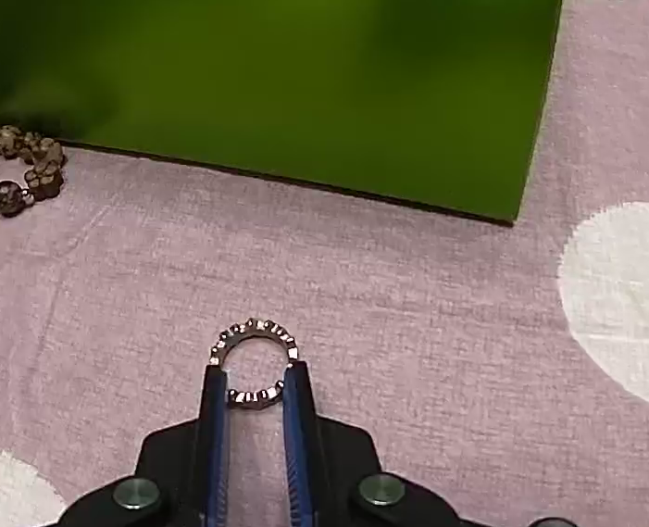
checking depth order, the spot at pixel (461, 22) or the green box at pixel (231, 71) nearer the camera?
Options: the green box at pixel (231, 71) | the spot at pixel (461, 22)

the spot at pixel (461, 22)

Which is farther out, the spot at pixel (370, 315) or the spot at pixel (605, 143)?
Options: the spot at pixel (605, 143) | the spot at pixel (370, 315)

the spot at pixel (605, 143)

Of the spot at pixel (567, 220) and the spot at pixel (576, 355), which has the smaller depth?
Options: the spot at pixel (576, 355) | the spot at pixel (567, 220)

the spot at pixel (576, 355)

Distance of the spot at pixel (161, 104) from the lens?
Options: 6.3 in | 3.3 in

6.3 in

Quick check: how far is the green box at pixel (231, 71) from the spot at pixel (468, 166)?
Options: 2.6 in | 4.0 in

2.6 in

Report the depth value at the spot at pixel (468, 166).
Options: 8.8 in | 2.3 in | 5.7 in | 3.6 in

5.7 in

